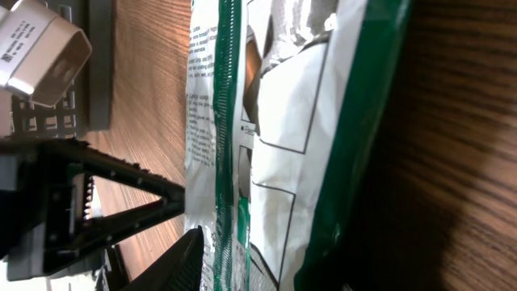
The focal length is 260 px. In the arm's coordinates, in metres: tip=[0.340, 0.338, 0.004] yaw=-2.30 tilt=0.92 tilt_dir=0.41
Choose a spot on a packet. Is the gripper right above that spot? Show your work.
Packet: pixel (293, 59)
Spot straight below the gripper: (291, 227)
Offset right in the image ≈ 0.027 m
Offset up in the image ≈ 0.058 m
Image right, in the arm's axes = (cos(yaw), sin(yaw)) = (cos(-2.30), sin(-2.30)) = (-0.666, -0.746)
Image up, in the arm's axes = (-sin(yaw), cos(yaw)) = (0.746, -0.666)
Move = offset right * image right + offset up * image up = 0.027 * (-0.666, -0.746) + 0.058 * (0.746, -0.666) = (0.025, -0.059) m
New position = tip + move = (0.340, 0.338) + (0.025, -0.059) = (0.365, 0.279) m
Distance to move = sqrt(0.025^2 + (-0.059)^2) = 0.064 m
Lined up (within 0.02 m)? 0.064 >= 0.02, so no
